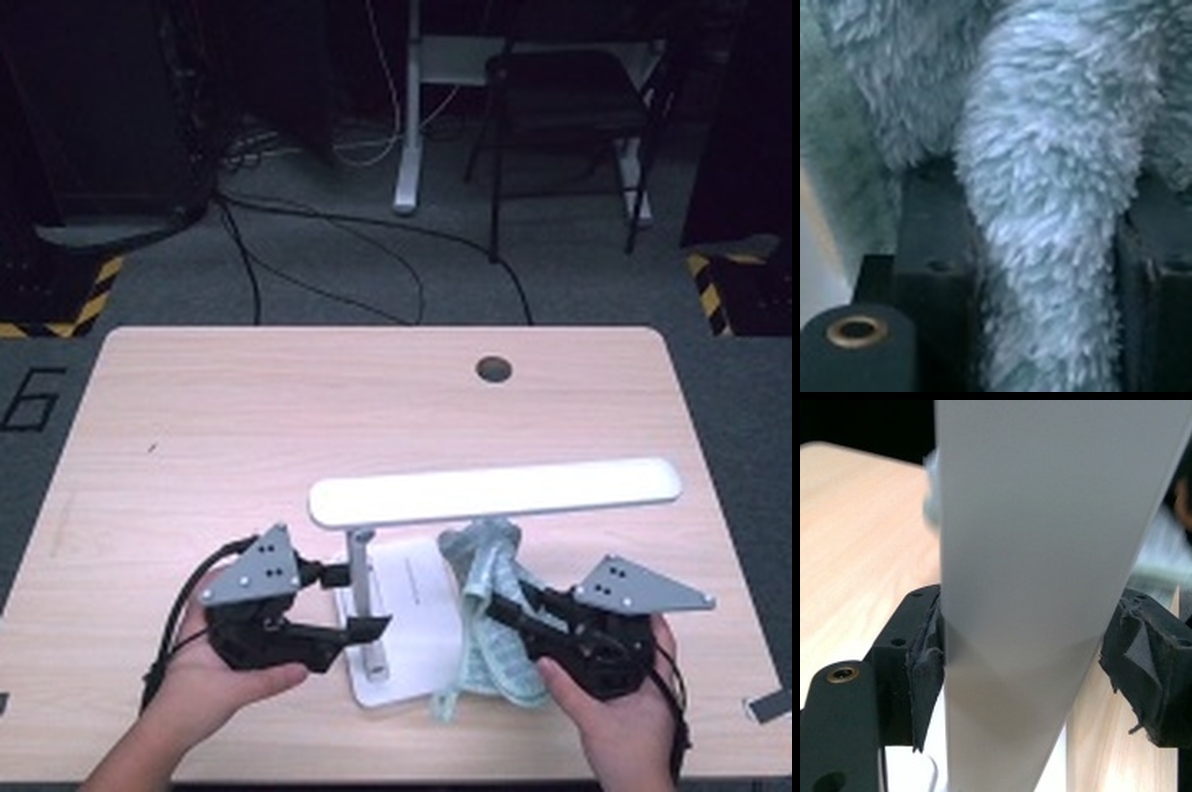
Guess how far the spot at [1090, 346] is from the lens. Measure in cm. Return JSON. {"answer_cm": 8.0}
So how far away from us is the spot at [821, 363] in this picture (cm)? Return JSON. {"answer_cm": 6.3}
What's the distance to the spot at [858, 45] from the camera position (cm)? Return JSON. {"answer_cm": 8.6}
